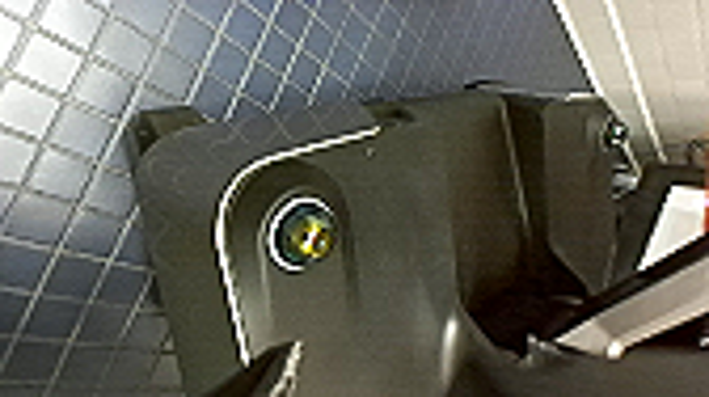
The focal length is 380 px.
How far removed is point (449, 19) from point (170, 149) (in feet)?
1.94

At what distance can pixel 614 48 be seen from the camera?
1011 millimetres

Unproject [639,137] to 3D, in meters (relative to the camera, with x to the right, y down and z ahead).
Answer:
(1.049, -0.260, 1.350)

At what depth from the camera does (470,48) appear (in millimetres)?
733

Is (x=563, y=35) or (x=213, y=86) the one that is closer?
(x=213, y=86)

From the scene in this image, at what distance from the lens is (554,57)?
915mm

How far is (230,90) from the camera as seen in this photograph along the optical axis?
1.582ft

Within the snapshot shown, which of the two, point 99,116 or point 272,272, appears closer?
point 272,272

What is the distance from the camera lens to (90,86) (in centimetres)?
39.8

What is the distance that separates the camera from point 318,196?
274 millimetres

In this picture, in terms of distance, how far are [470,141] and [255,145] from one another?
0.29m

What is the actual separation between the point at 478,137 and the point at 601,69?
0.93 metres

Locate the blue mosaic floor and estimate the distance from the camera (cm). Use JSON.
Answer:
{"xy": [65, 128], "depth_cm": 39.4}

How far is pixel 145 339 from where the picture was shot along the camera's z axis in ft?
1.61

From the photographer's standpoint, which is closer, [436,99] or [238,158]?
[238,158]

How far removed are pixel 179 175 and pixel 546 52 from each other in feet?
3.02

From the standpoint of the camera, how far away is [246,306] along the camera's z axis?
0.861 ft

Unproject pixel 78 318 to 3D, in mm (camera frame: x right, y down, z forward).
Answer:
(-319, 129, 439)
